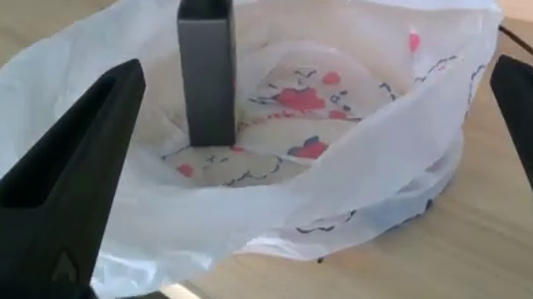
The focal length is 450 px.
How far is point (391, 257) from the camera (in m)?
0.242
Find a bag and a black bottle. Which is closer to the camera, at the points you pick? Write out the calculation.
Bag: at (367, 15), depth ~ 36.1 cm
Black bottle: at (206, 37), depth ~ 28.8 cm
Compare the depths: 28.8 < 36.1
Closer to the camera: black bottle
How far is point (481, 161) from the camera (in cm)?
30.8
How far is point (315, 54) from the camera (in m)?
0.386
